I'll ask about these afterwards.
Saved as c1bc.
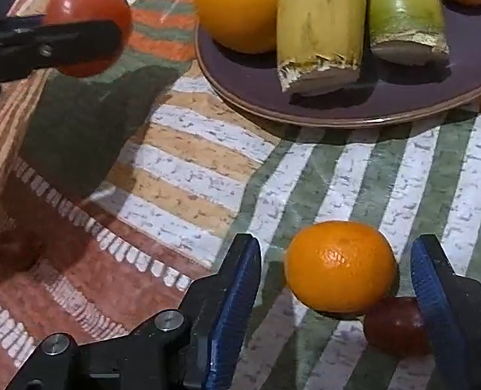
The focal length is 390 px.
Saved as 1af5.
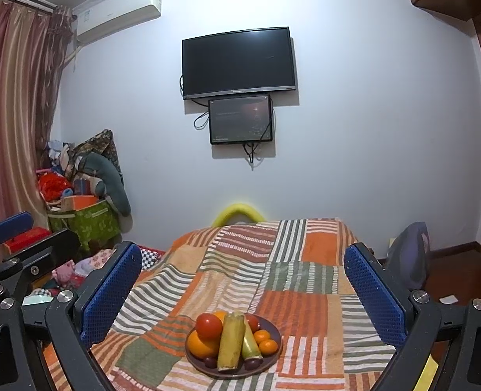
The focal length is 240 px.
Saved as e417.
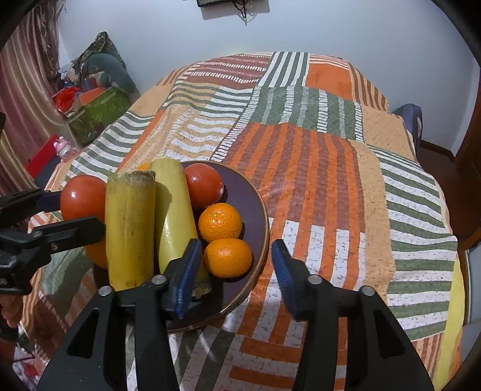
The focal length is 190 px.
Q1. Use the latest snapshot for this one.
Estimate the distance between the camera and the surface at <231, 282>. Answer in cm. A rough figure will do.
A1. Approximately 13 cm.

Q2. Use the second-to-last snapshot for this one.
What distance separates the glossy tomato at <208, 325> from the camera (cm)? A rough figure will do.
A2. Approximately 38 cm.

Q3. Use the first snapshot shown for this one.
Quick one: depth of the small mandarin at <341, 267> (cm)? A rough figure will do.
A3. Approximately 11 cm.

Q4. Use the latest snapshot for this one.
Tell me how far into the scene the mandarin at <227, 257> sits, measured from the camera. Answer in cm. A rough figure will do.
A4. Approximately 12 cm.

